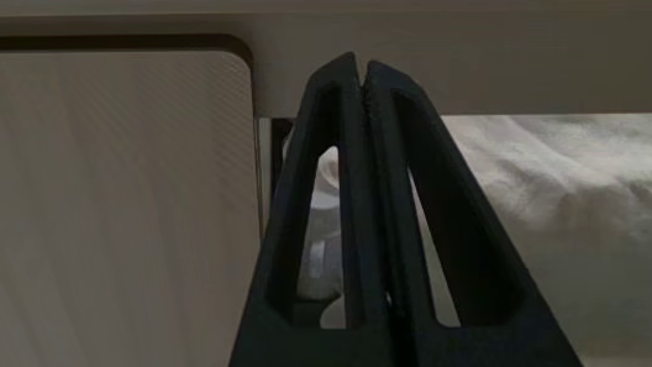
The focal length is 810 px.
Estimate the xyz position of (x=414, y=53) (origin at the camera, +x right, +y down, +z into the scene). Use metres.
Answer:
(0.052, -0.078, 0.483)

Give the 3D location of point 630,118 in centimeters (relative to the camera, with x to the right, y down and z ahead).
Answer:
(30.3, -6.7, 81.8)

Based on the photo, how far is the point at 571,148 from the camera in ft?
2.674

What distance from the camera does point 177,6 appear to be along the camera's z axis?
44.8cm

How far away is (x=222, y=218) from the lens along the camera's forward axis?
0.578 meters

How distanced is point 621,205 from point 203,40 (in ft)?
1.630

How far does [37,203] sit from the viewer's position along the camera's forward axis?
1.833 feet

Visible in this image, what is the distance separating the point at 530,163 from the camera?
0.806m

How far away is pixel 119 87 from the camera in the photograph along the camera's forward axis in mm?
482

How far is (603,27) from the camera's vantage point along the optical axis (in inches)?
18.72

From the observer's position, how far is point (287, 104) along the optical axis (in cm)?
50.4

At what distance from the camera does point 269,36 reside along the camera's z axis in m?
0.468

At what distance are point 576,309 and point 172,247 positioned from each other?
1.461 feet

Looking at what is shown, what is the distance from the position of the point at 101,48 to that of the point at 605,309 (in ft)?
1.963

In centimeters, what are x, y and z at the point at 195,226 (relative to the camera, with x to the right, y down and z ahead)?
(-9.5, 3.1, 58.4)
